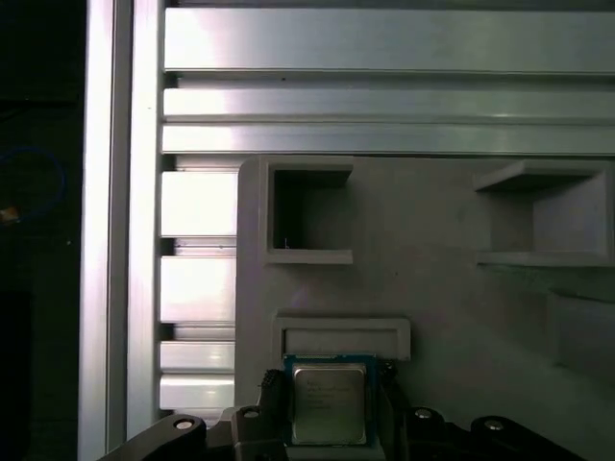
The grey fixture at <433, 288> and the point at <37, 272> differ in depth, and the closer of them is the grey fixture at <433, 288>.
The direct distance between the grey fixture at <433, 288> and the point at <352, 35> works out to 127 mm.
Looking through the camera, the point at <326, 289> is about 172 mm away.
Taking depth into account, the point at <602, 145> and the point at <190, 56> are 203 mm apart.
